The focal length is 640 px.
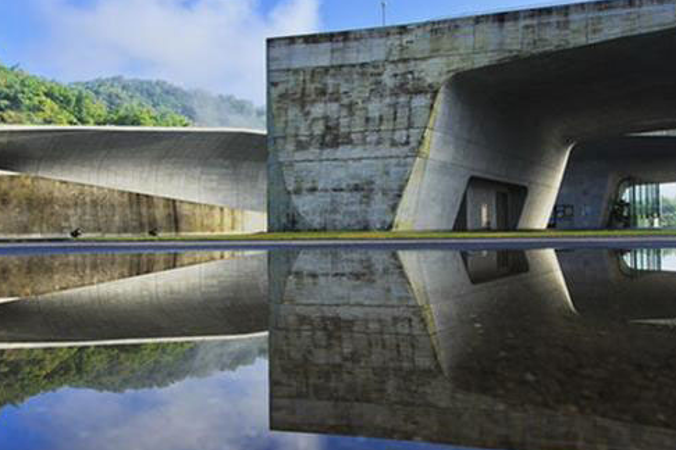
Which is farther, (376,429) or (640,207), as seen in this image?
(640,207)

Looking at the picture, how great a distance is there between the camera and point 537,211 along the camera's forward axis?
3524cm

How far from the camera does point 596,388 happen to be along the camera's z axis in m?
2.82

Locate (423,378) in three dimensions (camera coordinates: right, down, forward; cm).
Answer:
(45, 78, 320)

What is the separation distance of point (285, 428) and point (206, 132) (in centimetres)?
3363

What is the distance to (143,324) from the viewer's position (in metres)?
5.47

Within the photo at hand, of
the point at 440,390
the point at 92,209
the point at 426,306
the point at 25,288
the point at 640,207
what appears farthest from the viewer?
the point at 640,207

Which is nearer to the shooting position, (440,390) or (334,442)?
(334,442)

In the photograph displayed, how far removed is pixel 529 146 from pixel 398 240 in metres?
14.6

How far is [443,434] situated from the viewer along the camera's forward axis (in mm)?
2290

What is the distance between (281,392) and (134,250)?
1550 centimetres

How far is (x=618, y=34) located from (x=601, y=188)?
28.9 metres

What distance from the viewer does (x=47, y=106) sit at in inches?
3313

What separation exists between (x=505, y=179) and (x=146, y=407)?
2785cm

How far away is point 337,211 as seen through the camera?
22.9 metres

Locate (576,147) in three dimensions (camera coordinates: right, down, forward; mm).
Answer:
(16464, -5304, 42043)

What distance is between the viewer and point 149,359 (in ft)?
13.1

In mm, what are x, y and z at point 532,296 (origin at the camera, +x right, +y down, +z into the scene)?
(2036, 743, 6431)

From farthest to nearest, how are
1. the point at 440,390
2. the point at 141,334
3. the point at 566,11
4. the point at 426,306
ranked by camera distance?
the point at 566,11 → the point at 426,306 → the point at 141,334 → the point at 440,390

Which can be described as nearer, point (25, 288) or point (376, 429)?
point (376, 429)

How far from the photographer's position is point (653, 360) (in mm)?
3375

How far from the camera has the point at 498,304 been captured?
19.3 feet

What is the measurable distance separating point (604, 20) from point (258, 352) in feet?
63.0
